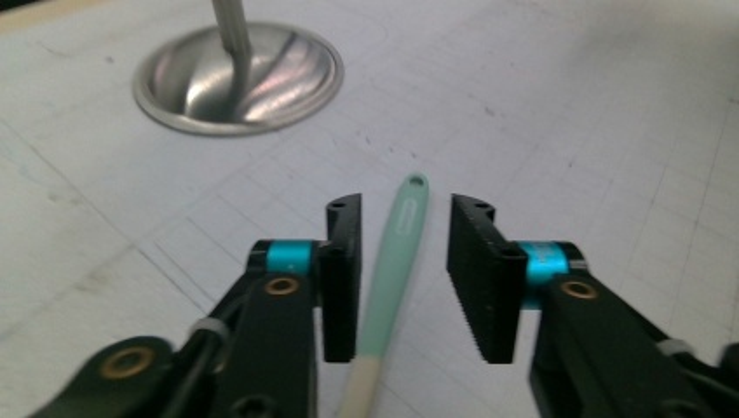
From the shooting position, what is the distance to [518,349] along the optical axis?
0.161 meters

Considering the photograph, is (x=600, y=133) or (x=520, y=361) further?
(x=600, y=133)

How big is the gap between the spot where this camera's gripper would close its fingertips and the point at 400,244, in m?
0.076

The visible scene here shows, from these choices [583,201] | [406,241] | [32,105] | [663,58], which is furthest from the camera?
[663,58]

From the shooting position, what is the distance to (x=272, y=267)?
7.9cm

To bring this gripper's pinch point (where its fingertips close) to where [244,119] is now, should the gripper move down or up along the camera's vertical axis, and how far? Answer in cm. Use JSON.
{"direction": "up", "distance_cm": 6.4}

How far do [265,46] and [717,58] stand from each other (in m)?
0.395

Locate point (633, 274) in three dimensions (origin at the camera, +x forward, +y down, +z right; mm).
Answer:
(188, 33, 132)

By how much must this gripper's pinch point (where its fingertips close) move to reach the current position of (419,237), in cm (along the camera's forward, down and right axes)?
(7.9, 0.7, 1.6)

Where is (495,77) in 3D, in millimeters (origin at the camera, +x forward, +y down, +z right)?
(295, -103, 99)

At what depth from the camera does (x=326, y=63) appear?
287mm

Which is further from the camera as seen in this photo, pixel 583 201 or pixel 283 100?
pixel 283 100

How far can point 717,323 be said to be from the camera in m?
0.174

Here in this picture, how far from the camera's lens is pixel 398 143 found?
0.785ft

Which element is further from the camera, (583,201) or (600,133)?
(600,133)

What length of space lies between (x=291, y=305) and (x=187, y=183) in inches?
6.75

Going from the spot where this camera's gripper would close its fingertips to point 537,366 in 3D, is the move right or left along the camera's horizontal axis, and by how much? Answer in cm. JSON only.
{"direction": "right", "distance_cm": 2.3}

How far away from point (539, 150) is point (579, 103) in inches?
2.83

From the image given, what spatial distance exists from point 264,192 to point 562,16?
1.157ft

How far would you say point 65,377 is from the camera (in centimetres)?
14.3

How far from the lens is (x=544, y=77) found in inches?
11.77

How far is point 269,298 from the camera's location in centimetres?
6.6

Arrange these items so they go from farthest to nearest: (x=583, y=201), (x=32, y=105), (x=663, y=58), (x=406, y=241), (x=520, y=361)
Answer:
(x=663, y=58) > (x=32, y=105) > (x=583, y=201) > (x=406, y=241) > (x=520, y=361)

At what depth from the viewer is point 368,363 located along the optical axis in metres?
0.153

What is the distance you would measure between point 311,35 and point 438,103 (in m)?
0.128

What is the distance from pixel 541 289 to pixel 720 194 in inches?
9.33

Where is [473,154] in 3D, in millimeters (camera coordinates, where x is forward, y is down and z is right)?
(237, -35, 65)
